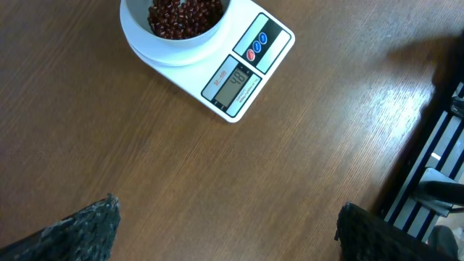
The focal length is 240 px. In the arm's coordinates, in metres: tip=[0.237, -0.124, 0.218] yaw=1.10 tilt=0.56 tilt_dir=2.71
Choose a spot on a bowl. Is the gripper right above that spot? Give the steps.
Bowl: at (138, 14)
Going straight down, the gripper lands at: (235, 172)
Error right in the image ≈ -0.114 m
Error up in the image ≈ 0.186 m
Image right, in the arm's axes = (cos(yaw), sin(yaw)) = (cos(1.10), sin(1.10)) = (0.454, 0.891)
Image up, in the arm's axes = (-sin(yaw), cos(yaw)) = (-0.891, 0.454)
Move = error right · image right + error up · image up = -0.114 · (0.454, 0.891) + 0.186 · (-0.891, 0.454) = (-0.217, -0.017) m
Goal = tip + move = (0.237, -0.124) + (-0.217, -0.017) = (0.020, -0.141) m
Length of the move = √((-0.217)² + (-0.017)²) = 0.218 m
Lined up (within 0.02 m)? 0.218 ≥ 0.02, so no
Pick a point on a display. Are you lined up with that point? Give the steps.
Display: at (233, 86)
Going straight down, the gripper lands at: (235, 172)
Error right in the image ≈ -0.004 m
Error up in the image ≈ 0.115 m
Image right, in the arm's axes = (cos(yaw), sin(yaw)) = (cos(1.10), sin(1.10)) = (0.454, 0.891)
Image up, in the arm's axes = (-sin(yaw), cos(yaw)) = (-0.891, 0.454)
Move = error right · image right + error up · image up = -0.004 · (0.454, 0.891) + 0.115 · (-0.891, 0.454) = (-0.104, 0.049) m
Goal = tip + move = (0.237, -0.124) + (-0.104, 0.049) = (0.133, -0.075) m
Length of the move = √((-0.104)² + 0.049²) = 0.115 m
Lined up (within 0.02 m)? 0.115 ≥ 0.02, so no
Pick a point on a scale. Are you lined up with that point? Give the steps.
Scale: at (221, 69)
Going straight down, the gripper lands at: (235, 172)
Error right in the image ≈ -0.019 m
Error up in the image ≈ 0.136 m
Image right, in the arm's axes = (cos(yaw), sin(yaw)) = (cos(1.10), sin(1.10)) = (0.454, 0.891)
Image up, in the arm's axes = (-sin(yaw), cos(yaw)) = (-0.891, 0.454)
Move = error right · image right + error up · image up = -0.019 · (0.454, 0.891) + 0.136 · (-0.891, 0.454) = (-0.130, 0.045) m
Goal = tip + move = (0.237, -0.124) + (-0.130, 0.045) = (0.107, -0.079) m
Length of the move = √((-0.130)² + 0.045²) = 0.138 m
Lined up (within 0.02 m)? 0.138 ≥ 0.02, so no
